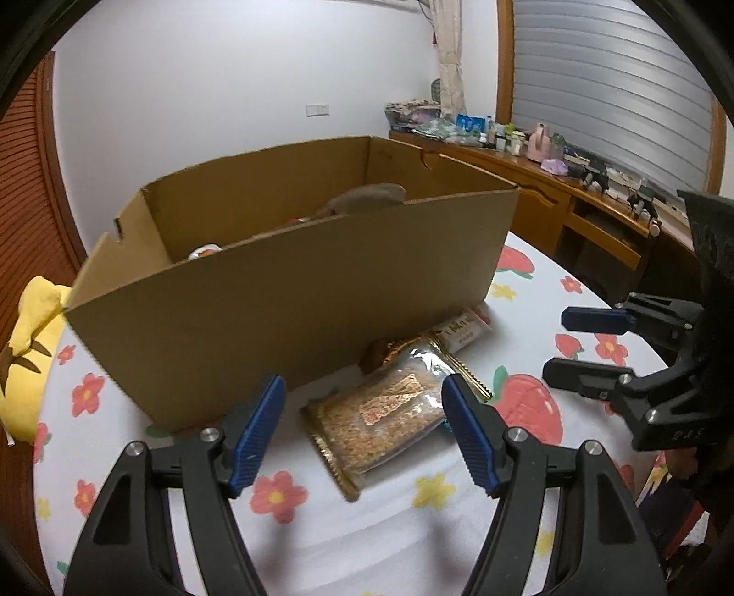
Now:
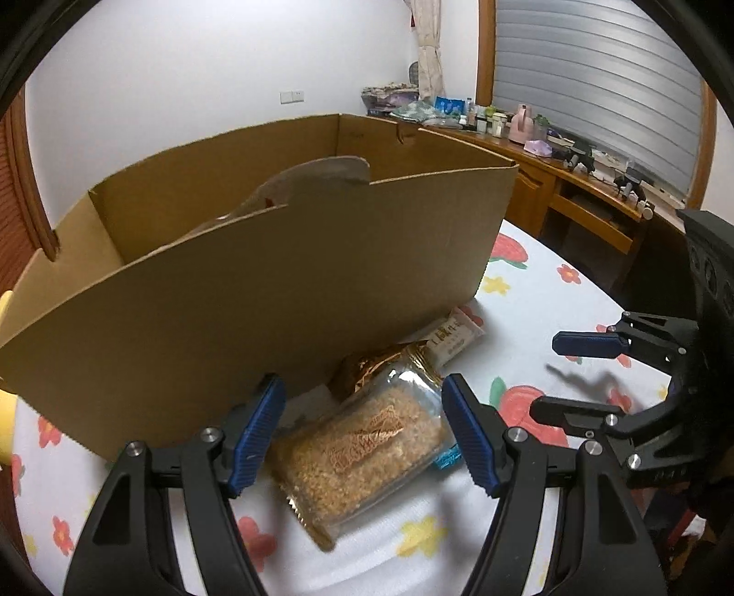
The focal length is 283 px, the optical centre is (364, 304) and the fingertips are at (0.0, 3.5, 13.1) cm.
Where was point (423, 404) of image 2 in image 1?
[438, 375]
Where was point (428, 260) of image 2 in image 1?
[445, 264]
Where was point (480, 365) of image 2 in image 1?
[486, 354]
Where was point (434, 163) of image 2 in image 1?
[454, 186]
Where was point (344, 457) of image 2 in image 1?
[374, 413]
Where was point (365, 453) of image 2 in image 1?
[391, 411]
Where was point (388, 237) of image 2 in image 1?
[415, 244]
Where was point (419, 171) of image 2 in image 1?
[441, 193]
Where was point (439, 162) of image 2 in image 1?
[458, 185]
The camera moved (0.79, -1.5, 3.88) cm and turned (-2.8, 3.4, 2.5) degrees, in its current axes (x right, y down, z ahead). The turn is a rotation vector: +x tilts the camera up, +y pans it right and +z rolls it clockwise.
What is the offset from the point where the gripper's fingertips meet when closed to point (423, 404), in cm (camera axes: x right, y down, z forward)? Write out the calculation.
In image 1: (438, 375)
Lens distortion: small
Without the rotation = (438, 375) rotated by (2.8, -3.4, -2.5) degrees = (422, 357)
Shift in y = 357 − 404 = -47 px
Pixels from centre = 357 − 304 = 53 px
Depth = (focal length × move down − pixels from centre × move ahead) ÷ shift = (283 × (-1.5) − 53 × 3.88) ÷ (-47) = (-424.5 − 205.64) ÷ (-47) = -630.14 ÷ (-47) = 13.4 cm
Right of the camera ≈ 3.0 cm
Down from the camera ≈ 5.0 cm
Offset = (right, down, depth) − fingertips = (3.0, 5.0, 13.4) − (0.0, 3.5, 13.1) = (3.0, 1.5, 0.3) cm
Would closing now pinch that exact spot? maybe
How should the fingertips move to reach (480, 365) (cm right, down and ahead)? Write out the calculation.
In image 1: (486, 354)
Lens distortion: small
Without the rotation = (486, 354) rotated by (2.8, -3.4, -2.5) degrees = (467, 334)
Shift in y = 334 − 365 = -31 px
Pixels from centre = 334 − 304 = 30 px
Depth = (focal length × move down − pixels from centre × move ahead) ÷ shift = (283 × (-1.5) − 30 × 3.88) ÷ (-31) = (-424.5 − 116.4) ÷ (-31) = -540.9 ÷ (-31) = 17.4 cm
Right of the camera ≈ 7.7 cm
Down from the camera ≈ 4.1 cm
Offset = (right, down, depth) − fingertips = (7.7, 4.1, 17.4) − (0.0, 3.5, 13.1) = (7.7, 0.6, 4.3) cm
Would closing now pinch that exact spot? no
